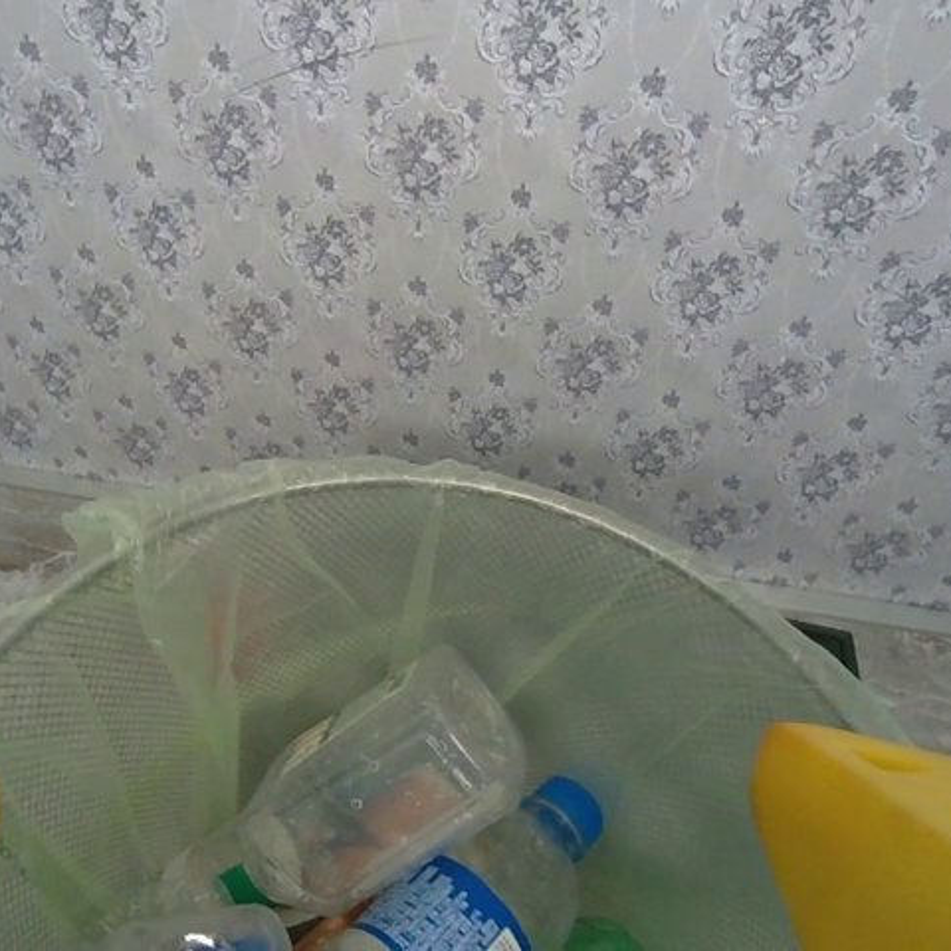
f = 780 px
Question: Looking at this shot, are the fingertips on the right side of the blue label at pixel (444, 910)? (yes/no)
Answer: no

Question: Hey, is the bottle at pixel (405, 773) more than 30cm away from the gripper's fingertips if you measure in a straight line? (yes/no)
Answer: no

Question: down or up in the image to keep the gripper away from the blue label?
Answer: up

